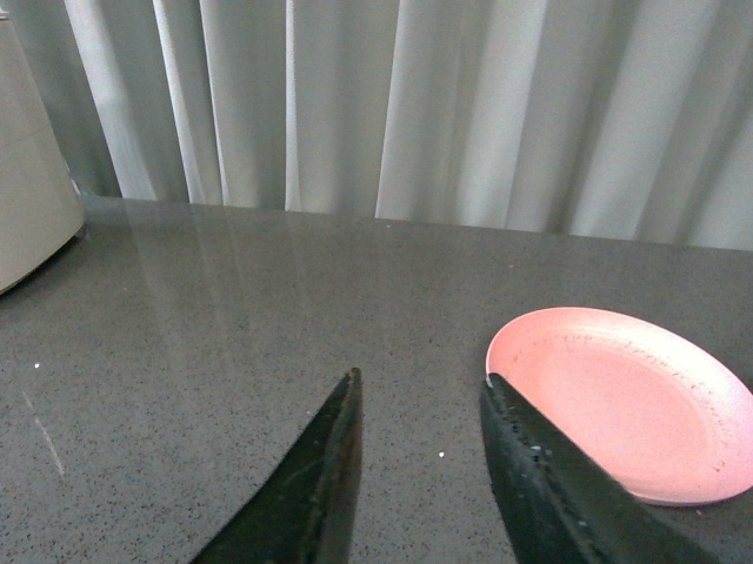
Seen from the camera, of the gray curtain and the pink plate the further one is the gray curtain.
